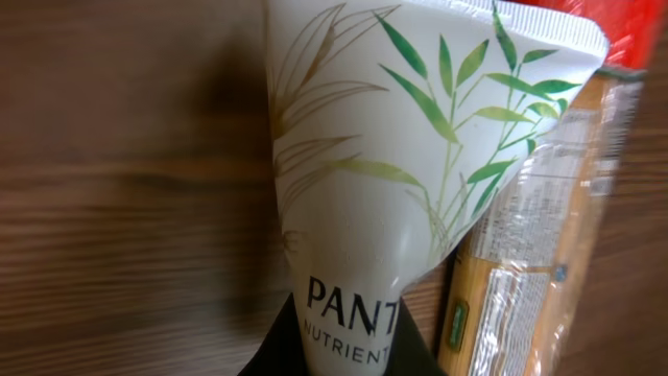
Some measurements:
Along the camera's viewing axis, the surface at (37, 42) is 13.0 cm out.
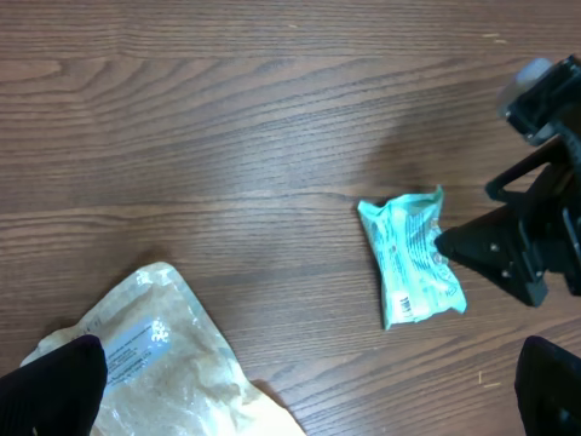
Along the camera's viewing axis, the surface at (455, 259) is 29.3 cm out.
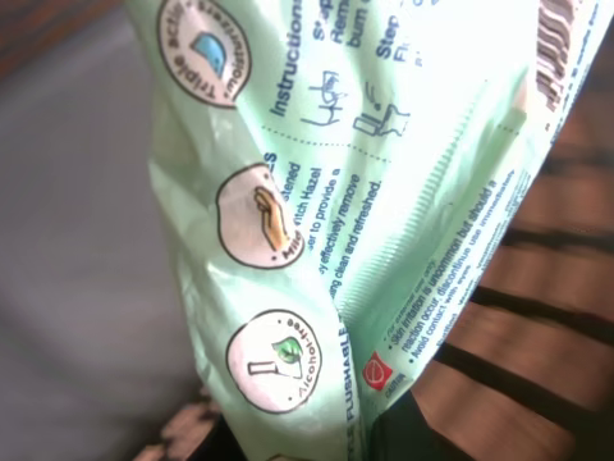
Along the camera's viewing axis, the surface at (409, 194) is 7.7 cm out.
